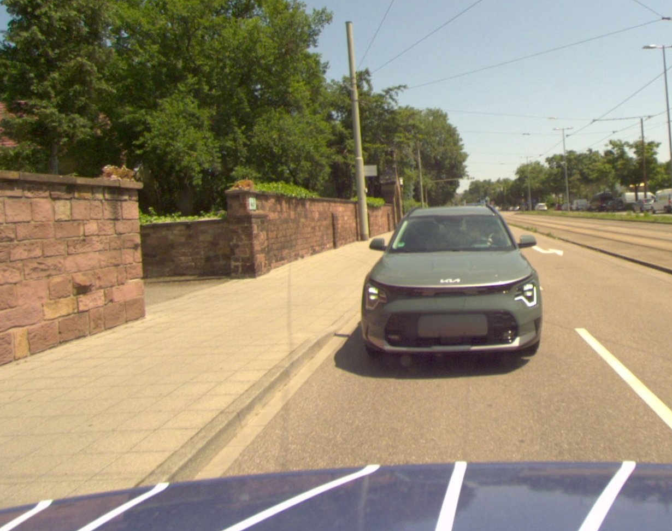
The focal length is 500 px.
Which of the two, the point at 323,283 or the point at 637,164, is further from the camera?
the point at 637,164

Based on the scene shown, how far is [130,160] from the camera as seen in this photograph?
125ft

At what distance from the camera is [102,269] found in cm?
746

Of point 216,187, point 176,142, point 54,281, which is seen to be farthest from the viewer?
point 216,187

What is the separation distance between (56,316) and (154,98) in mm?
27735

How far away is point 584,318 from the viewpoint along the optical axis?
6.67 metres

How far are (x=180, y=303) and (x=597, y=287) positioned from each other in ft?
26.7

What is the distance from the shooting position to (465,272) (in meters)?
4.94

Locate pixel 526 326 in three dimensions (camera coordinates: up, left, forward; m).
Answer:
(-0.58, -1.78, 4.39)

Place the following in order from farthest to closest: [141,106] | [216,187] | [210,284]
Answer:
[216,187]
[141,106]
[210,284]

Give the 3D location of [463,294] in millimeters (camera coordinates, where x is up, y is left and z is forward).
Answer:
(-274, -1194, 4488)

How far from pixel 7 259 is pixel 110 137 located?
32.3 metres

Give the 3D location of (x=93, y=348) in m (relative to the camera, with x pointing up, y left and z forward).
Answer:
(-0.97, 2.80, 7.20)

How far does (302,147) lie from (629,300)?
2361 cm

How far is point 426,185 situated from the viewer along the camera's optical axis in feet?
229

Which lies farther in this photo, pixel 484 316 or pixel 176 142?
pixel 176 142

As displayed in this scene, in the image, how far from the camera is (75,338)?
7.02 meters

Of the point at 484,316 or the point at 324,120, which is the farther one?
the point at 324,120

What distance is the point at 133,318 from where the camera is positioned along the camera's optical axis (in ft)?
26.3

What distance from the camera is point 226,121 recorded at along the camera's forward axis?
91.4 feet

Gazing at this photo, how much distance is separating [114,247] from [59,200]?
3.51 feet

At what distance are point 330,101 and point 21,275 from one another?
35.0 m

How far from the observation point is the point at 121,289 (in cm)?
780
